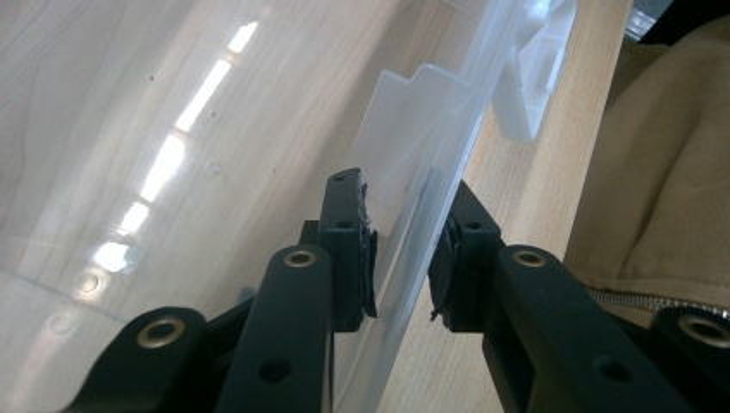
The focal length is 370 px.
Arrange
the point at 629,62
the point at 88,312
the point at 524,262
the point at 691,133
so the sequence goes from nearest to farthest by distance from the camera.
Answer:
the point at 524,262, the point at 88,312, the point at 691,133, the point at 629,62

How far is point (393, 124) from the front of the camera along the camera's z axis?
84 millimetres

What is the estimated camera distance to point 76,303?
0.145 metres

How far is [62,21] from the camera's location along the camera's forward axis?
16.9 cm

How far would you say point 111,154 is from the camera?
15.9 cm

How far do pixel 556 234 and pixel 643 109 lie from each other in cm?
11.0

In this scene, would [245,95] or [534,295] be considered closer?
[534,295]

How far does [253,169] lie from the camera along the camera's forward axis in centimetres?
16.8

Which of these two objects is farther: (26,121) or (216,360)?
(26,121)

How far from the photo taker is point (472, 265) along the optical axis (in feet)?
0.267

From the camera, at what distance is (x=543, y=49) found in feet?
0.466

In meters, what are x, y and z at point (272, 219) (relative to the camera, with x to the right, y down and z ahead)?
(-0.040, 0.006, 0.165)

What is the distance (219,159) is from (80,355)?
93 mm

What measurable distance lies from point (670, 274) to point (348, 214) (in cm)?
14.8

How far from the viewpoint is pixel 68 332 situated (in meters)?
0.143

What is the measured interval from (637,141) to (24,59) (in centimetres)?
31.6

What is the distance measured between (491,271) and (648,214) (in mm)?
155

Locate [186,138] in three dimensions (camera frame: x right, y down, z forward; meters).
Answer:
(-0.079, -0.030, 0.166)

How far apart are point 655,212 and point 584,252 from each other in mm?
38

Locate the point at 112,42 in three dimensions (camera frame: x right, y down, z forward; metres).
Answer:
(-0.115, -0.075, 0.170)

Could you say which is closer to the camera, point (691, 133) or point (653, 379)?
point (653, 379)

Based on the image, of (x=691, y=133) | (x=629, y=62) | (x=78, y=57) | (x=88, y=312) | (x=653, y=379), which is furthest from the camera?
(x=629, y=62)

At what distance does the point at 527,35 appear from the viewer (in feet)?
0.265
